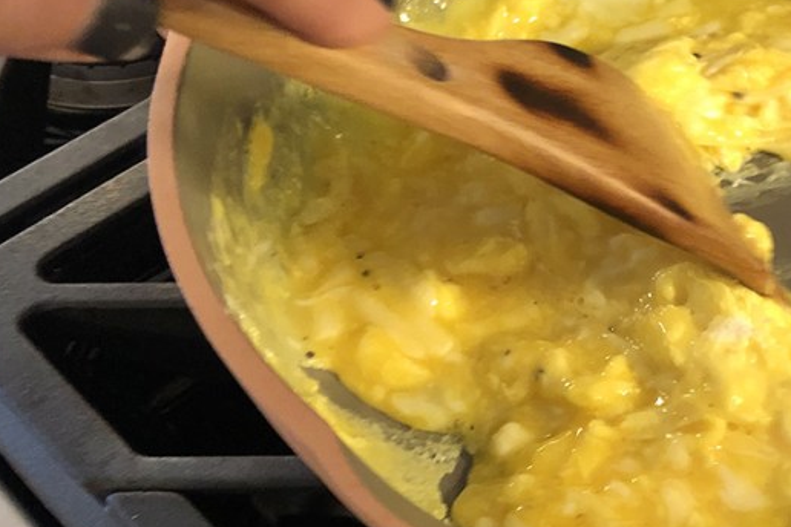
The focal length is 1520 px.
How far is the burner at x=95, y=92 to the point at x=112, y=22?
[A] 74 millimetres [B] 106 millimetres [C] 151 millimetres
C
How far off is the point at x=397, y=207 from whoever took this picture?
[A] 380 millimetres [B] 103 millimetres [C] 159 millimetres [D] 246 millimetres
A
Report the depth value at the burner at x=95, y=92.
[A] 399 millimetres [B] 197 millimetres
A
How far from the camera would you say the point at x=544, y=250 is?
[A] 372 millimetres [B] 265 millimetres
A
Could you estimate how far the point at x=14, y=94 is from the camera?
[A] 373 millimetres [B] 1741 millimetres [C] 1042 millimetres [D] 623 millimetres
A
How much distance separates the camera from the point at x=112, y=22?
[A] 257 millimetres [B] 457 millimetres
A
Measure the point at x=14, y=94 to the point at x=397, y=207, straight line.
[A] 98 millimetres [B] 59 millimetres [C] 35 millimetres
A
